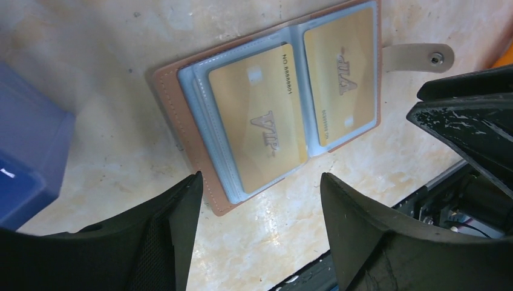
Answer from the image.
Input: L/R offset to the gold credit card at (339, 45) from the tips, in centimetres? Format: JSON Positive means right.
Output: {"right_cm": 5.1}
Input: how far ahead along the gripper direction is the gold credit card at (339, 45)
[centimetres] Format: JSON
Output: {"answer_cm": 7.9}
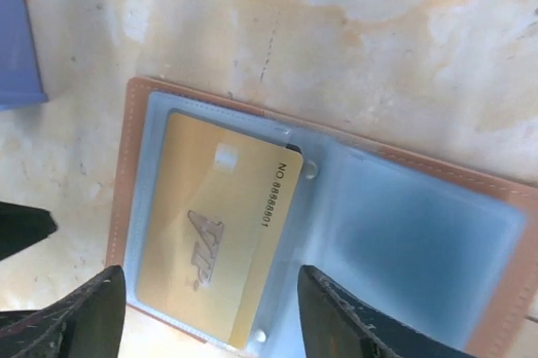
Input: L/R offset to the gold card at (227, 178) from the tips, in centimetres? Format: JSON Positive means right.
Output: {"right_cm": 0.6}
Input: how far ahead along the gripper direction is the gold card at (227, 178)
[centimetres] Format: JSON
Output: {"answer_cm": 3.6}
